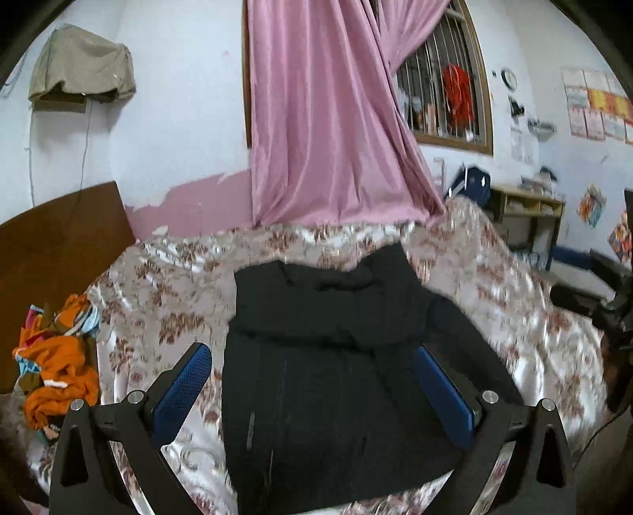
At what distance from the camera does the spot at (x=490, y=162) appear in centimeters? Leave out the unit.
137.1
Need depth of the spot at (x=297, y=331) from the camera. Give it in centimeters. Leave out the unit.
45.6
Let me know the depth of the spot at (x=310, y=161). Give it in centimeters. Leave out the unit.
118.5
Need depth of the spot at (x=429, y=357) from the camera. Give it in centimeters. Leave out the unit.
9.5
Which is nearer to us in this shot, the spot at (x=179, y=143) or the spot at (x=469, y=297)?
spot at (x=469, y=297)
